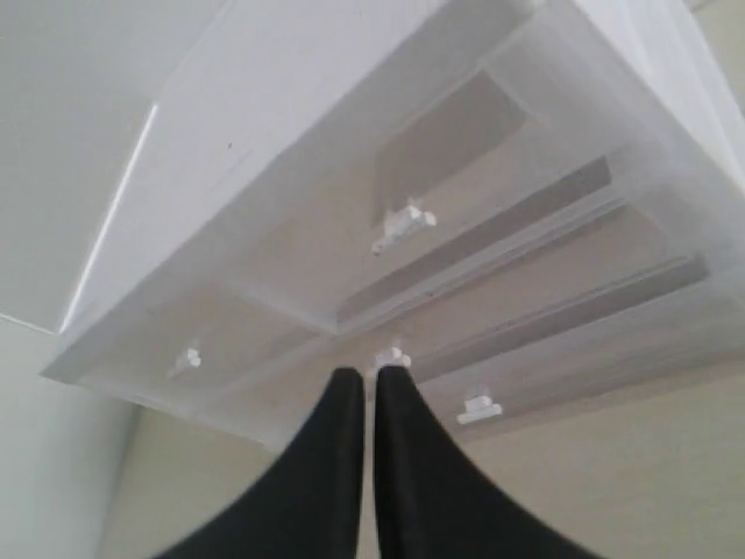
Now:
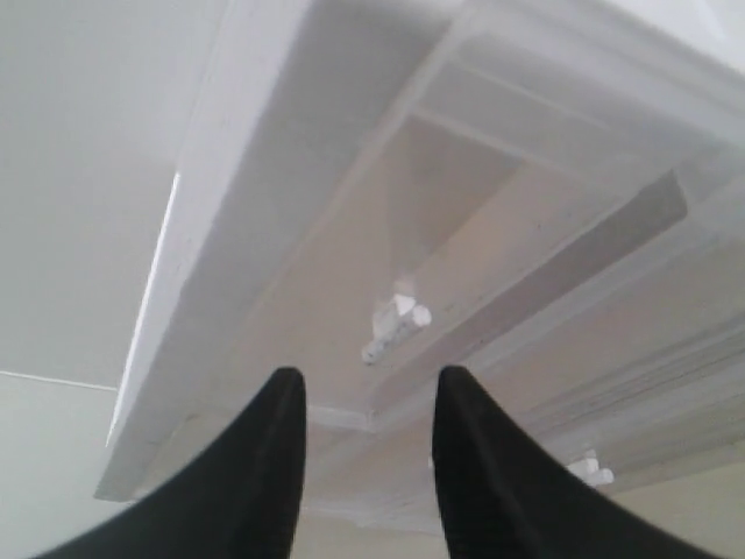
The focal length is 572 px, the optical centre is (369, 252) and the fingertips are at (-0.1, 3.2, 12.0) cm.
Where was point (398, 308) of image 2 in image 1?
[411, 213]
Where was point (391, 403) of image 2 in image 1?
[355, 313]
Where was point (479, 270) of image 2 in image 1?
[473, 198]
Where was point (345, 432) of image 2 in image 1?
[316, 330]
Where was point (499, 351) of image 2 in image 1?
[468, 266]
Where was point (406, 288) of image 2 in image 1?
[416, 203]
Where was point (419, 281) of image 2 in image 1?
[426, 201]
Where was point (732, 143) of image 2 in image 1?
[646, 140]
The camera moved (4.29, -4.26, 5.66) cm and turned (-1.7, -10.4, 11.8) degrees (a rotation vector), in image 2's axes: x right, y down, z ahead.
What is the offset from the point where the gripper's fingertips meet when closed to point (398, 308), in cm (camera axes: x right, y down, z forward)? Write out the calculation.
Same point in image 1: (411, 213)
Lens distortion: small
Without the rotation = (411, 213) rotated by (1.7, 10.4, -11.8) degrees = (506, 176)
Shift in y = 176 - 308 = -132 px
Pixels from centre = 176 - 252 = -76 px
Depth = (focal length · move down - pixels from centre · move ahead) / shift = (572 · (-4.26) - (-76) · 5.66) / (-132) = (-2436.72 - (-430.16)) / (-132) = -2006.56 / (-132) = 15.2 cm
Right of the camera = (x - centre x) · depth / focal length = (398 - 369) · 15.2 / 572 = 0.8 cm
Down from the camera = (y - centre y) · depth / focal length = (308 - 252) · 15.2 / 572 = 1.5 cm
Offset = (right, down, depth) - fingertips = (0.8, 1.5, 15.2) - (-0.1, 3.2, 12.0) = (0.9, -1.7, 3.2) cm
Is that point where the fingertips would close? no
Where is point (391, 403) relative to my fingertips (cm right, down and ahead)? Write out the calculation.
Same point in image 1: (355, 313)
Lens distortion: small
Without the rotation = (355, 313) rotated by (1.7, 10.4, -11.8) degrees = (470, 288)
Shift in y = 288 - 403 = -115 px
Pixels from centre = 288 - 252 = 36 px
Depth = (focal length · move down - pixels from centre · move ahead) / shift = (572 · (-4.26) - 36 · 5.66) / (-115) = (-2436.72 - 203.76) / (-115) = -2640.48 / (-115) = 23.0 cm
Right of the camera = (x - centre x) · depth / focal length = (391 - 369) · 23.0 / 572 = 0.9 cm
Down from the camera = (y - centre y) · depth / focal length = (403 - 252) · 23.0 / 572 = 6.1 cm
Offset = (right, down, depth) - fingertips = (0.9, 6.1, 23.0) - (-0.1, 3.2, 12.0) = (1.0, 2.9, 11.0) cm
Is that point where the fingertips would close? no
